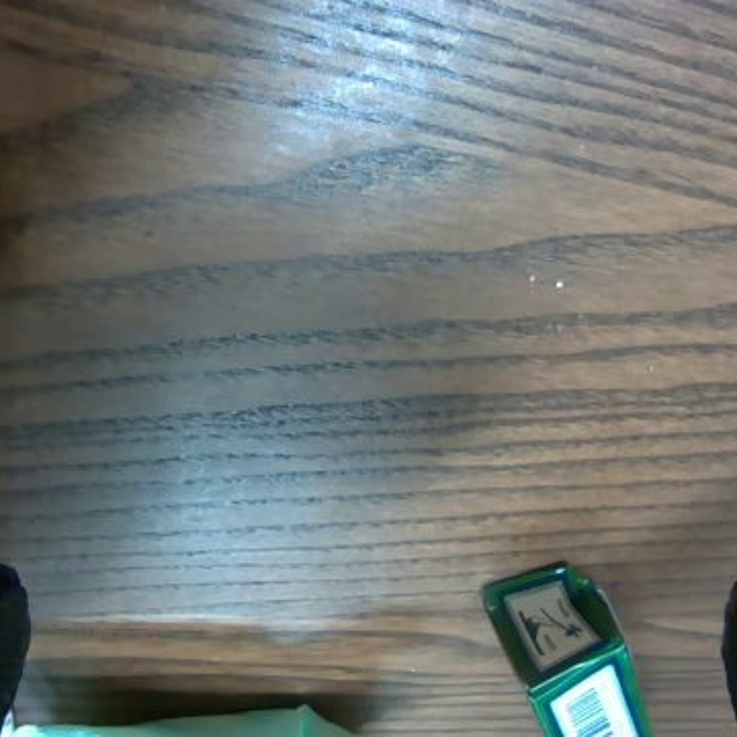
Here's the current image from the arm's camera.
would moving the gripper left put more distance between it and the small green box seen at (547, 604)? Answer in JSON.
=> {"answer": true}
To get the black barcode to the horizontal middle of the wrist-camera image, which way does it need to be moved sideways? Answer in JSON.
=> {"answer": "left"}
